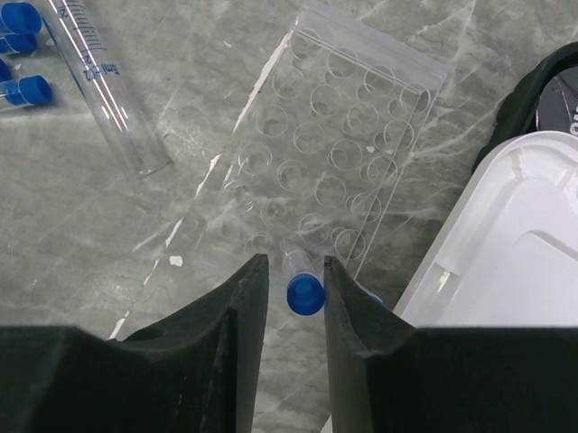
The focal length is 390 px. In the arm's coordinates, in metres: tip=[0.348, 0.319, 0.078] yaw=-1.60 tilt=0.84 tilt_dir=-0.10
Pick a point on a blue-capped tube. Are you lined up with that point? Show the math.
Blue-capped tube: at (304, 292)
Going straight down, the gripper lands at: (294, 263)
Error right in the image ≈ 0.003 m
Error up in the image ≈ -0.008 m
Image right, in the arm's axes = (cos(yaw), sin(yaw)) = (cos(-1.60), sin(-1.60)) = (-0.029, -1.000)
Image up, in the arm's axes = (-sin(yaw), cos(yaw)) = (1.000, -0.029)
Move = error right · image right + error up · image up = 0.003 · (-0.029, -1.000) + (-0.008) · (1.000, -0.029) = (-0.008, -0.003) m
Goal = tip + move = (0.348, 0.319) + (-0.008, -0.003) = (0.340, 0.316) m
Distance to move = √((-0.008)² + (-0.003)²) = 0.009 m
Lined up (within 0.02 m)? 0.009 < 0.02, so yes
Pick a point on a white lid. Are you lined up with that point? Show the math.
White lid: at (552, 244)
Going straight down, the gripper lands at: (294, 263)
Error right in the image ≈ 0.126 m
Error up in the image ≈ 0.002 m
Image right, in the arm's axes = (cos(yaw), sin(yaw)) = (cos(-1.60), sin(-1.60)) = (-0.029, -1.000)
Image up, in the arm's axes = (-sin(yaw), cos(yaw)) = (1.000, -0.029)
Move = error right · image right + error up · image up = 0.126 · (-0.029, -1.000) + 0.002 · (1.000, -0.029) = (-0.002, -0.126) m
Goal = tip + move = (0.348, 0.319) + (-0.002, -0.126) = (0.346, 0.193) m
Distance to move = √((-0.002)² + (-0.126)²) = 0.126 m
Lined up (within 0.02 m)? 0.126 ≥ 0.02, so no
